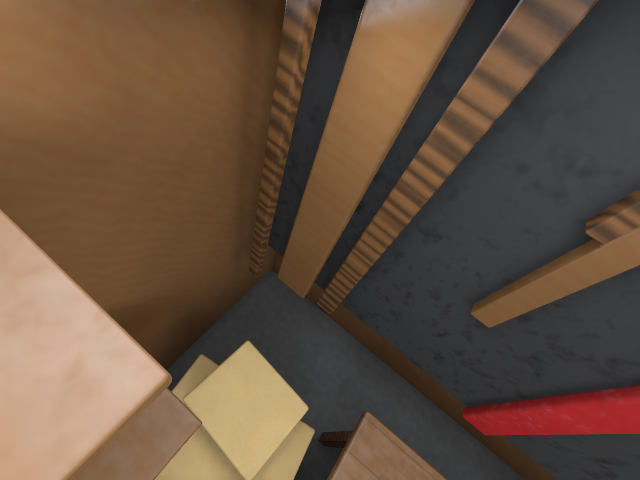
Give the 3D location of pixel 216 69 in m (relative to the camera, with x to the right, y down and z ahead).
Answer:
(-0.229, -0.377, 0.655)

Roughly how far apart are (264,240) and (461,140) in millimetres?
791

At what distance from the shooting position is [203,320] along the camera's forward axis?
1.713 meters

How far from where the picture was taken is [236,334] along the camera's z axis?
1.947 m

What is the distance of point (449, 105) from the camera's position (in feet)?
1.940

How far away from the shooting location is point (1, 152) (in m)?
0.435

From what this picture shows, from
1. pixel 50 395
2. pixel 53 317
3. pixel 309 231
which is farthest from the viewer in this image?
pixel 309 231

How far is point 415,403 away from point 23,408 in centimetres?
221.0

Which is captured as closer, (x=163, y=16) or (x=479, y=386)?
(x=163, y=16)

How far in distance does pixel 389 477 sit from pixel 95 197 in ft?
4.366

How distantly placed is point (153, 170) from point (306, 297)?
1.652 m

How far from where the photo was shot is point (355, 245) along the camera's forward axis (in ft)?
3.335

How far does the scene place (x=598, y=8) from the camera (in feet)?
1.473

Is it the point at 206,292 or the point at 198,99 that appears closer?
the point at 198,99

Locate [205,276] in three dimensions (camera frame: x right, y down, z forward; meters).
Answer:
(-0.516, 0.164, 1.332)

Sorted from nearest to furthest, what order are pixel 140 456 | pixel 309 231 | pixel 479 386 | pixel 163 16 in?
pixel 163 16
pixel 140 456
pixel 309 231
pixel 479 386

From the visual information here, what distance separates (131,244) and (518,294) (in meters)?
1.030

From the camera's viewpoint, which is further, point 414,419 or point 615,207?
point 414,419

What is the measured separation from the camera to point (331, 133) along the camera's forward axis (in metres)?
0.787

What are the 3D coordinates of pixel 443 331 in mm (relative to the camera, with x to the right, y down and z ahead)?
(465, 344, 1114)

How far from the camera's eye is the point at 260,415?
3.743 ft

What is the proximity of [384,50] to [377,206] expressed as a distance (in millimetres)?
444

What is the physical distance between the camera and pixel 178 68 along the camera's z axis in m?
0.579
